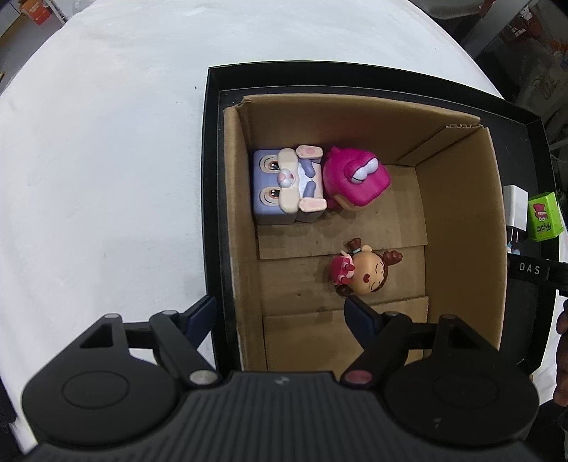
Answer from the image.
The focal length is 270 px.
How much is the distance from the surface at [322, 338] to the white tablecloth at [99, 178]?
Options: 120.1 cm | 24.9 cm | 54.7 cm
24.9 cm
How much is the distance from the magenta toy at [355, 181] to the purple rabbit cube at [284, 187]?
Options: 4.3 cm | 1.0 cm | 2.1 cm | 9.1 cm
4.3 cm
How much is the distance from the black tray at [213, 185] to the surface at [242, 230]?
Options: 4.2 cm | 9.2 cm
9.2 cm
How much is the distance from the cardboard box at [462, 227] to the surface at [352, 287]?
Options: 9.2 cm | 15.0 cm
9.2 cm
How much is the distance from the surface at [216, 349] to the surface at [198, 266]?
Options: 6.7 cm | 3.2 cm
6.7 cm
